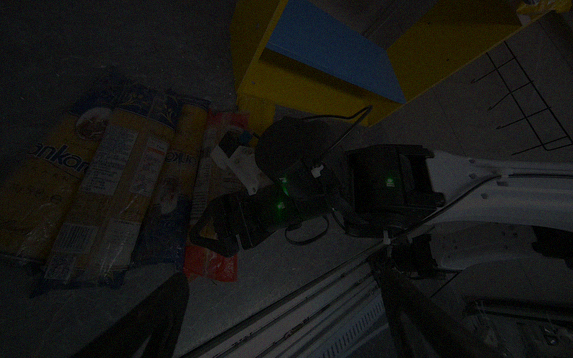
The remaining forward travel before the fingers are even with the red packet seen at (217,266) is 14.1 centimetres.
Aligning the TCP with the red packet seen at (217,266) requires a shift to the left.
